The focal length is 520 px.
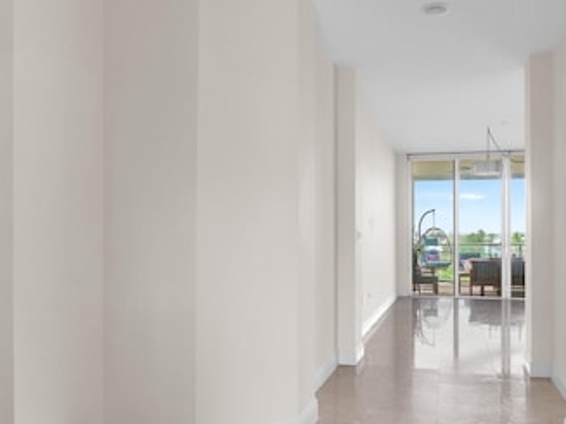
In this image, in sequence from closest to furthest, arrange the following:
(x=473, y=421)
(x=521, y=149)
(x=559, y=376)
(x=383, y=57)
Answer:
(x=473, y=421), (x=559, y=376), (x=383, y=57), (x=521, y=149)

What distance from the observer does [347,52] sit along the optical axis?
4.49 metres

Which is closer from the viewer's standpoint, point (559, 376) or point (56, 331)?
point (56, 331)

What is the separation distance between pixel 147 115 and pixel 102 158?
362 millimetres

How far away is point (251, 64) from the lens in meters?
3.01

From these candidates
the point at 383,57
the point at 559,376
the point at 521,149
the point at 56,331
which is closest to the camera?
the point at 56,331

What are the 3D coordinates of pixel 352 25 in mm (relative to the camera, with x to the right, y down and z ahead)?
(531, -1387, 3881)

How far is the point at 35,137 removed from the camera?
8.54 feet

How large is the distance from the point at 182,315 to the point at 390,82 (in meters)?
3.50

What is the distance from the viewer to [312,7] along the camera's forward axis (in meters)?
3.54

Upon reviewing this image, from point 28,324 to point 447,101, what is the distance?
16.3 feet

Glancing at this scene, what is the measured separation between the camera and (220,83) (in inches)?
115

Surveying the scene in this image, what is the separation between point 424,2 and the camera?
3.45 meters

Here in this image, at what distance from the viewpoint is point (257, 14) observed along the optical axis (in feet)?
9.98

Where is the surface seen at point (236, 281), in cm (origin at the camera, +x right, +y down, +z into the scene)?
(-25, 39, 295)

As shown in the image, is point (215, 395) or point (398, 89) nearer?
point (215, 395)

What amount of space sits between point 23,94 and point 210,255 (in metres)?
1.16

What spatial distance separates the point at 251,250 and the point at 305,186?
1.99ft

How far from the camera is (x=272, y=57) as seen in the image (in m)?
3.07

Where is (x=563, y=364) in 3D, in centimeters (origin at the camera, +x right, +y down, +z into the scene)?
(221, 120, 382)

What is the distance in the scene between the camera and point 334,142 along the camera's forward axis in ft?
16.0

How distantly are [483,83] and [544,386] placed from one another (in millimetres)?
3030

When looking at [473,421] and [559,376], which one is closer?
[473,421]
